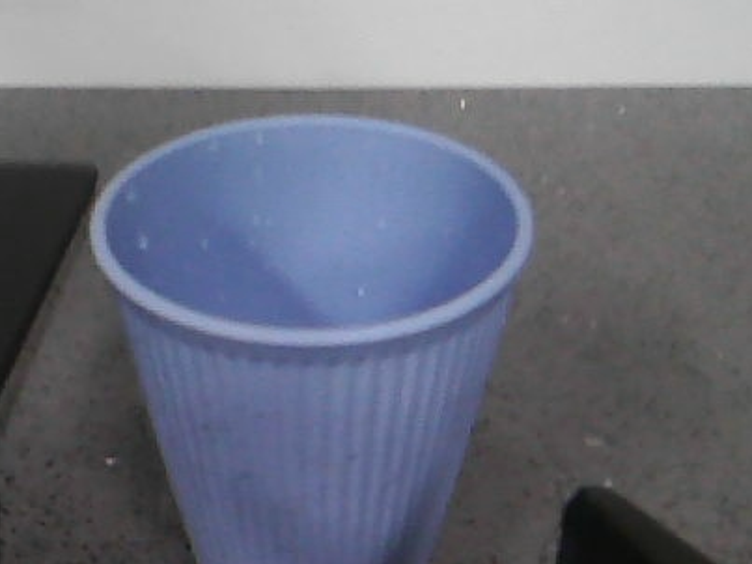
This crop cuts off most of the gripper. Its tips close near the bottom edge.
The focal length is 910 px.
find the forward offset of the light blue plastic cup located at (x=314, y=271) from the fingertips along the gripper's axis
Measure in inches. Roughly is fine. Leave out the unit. 4
